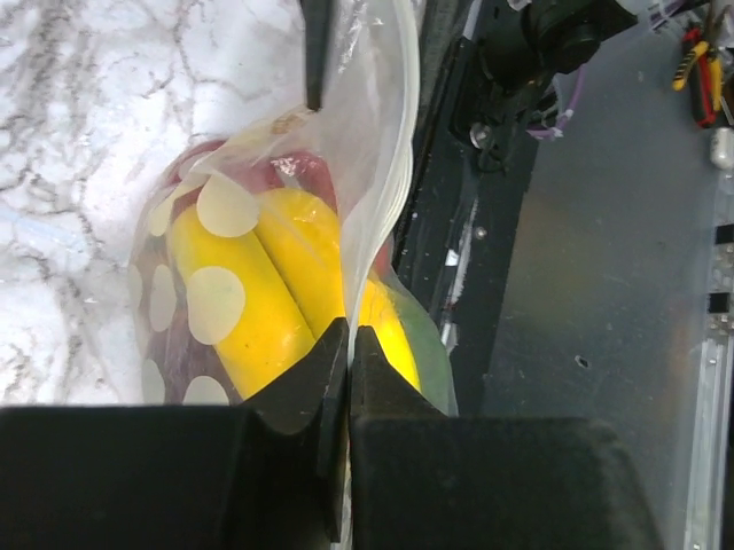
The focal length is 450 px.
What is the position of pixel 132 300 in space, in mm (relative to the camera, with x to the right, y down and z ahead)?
(-146, 12, 274)

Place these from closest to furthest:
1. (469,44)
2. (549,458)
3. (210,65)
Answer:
1. (549,458)
2. (210,65)
3. (469,44)

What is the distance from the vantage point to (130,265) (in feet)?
0.89

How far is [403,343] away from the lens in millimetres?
171

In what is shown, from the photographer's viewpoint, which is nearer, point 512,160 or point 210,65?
point 210,65

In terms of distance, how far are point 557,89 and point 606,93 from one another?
0.311 ft

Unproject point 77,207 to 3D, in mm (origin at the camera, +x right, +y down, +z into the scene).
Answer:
(-183, -45, 278)

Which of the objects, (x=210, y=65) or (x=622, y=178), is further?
(x=622, y=178)

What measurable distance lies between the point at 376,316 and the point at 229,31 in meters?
0.29

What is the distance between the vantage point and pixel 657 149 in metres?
0.61

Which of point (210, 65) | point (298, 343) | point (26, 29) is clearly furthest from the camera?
point (210, 65)

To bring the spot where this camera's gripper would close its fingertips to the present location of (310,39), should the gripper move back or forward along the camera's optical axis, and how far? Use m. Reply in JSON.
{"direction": "back", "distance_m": 0.019}

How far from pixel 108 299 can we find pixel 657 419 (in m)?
0.61

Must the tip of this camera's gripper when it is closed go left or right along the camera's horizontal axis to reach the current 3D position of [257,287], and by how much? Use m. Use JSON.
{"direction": "left", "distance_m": 0.036}

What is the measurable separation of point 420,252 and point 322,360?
1.011ft

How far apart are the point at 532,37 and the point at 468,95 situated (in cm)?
7.6

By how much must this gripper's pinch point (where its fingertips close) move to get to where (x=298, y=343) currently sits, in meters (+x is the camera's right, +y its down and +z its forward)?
(-0.019, 0.003, 0.009)

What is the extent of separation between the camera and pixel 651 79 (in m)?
0.62

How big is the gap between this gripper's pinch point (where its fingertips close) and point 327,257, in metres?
0.04

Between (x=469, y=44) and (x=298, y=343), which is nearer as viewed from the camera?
(x=298, y=343)

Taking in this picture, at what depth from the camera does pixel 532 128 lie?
0.49m

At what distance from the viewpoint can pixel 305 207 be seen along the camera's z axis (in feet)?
0.61

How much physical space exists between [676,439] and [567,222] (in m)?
0.33

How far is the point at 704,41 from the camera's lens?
64.3 cm

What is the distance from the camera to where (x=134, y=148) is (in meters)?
0.30

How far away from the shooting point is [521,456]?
0.101ft

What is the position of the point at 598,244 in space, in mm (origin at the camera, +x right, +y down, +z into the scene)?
(270, -43, 530)
